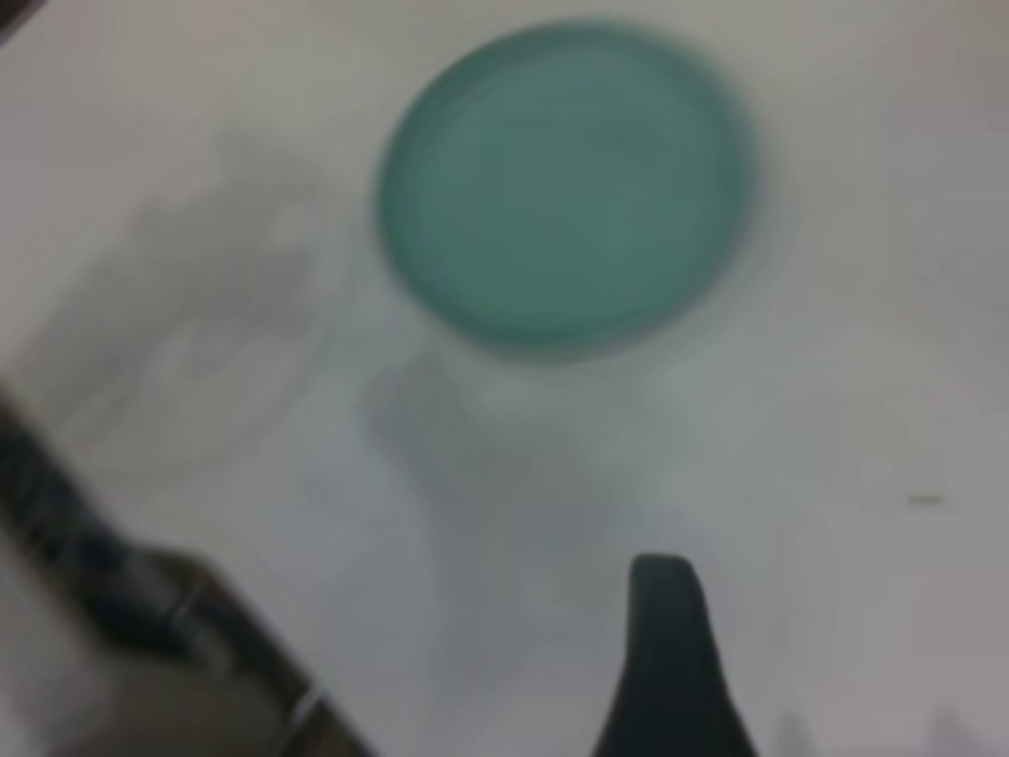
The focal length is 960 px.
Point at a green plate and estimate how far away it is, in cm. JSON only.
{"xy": [565, 188], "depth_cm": 50.0}
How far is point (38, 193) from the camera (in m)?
0.639
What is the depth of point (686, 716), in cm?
8.8
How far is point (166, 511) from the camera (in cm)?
50.6
